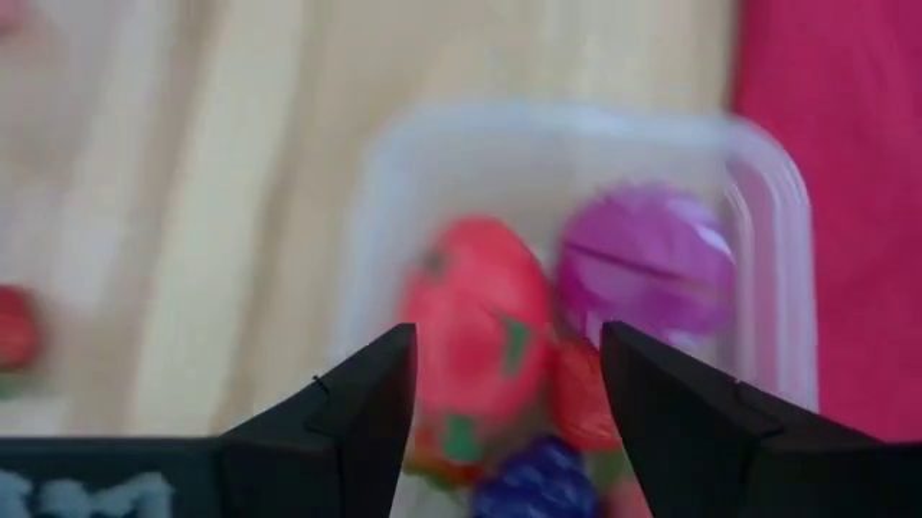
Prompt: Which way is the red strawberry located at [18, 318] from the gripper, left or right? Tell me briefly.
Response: Confirmed: left.

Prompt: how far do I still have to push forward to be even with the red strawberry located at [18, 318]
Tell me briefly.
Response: Approx. 6.0 centimetres.

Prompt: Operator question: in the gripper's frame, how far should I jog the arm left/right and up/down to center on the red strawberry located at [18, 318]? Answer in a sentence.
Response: Shift 17.9 centimetres left and 2.6 centimetres down.

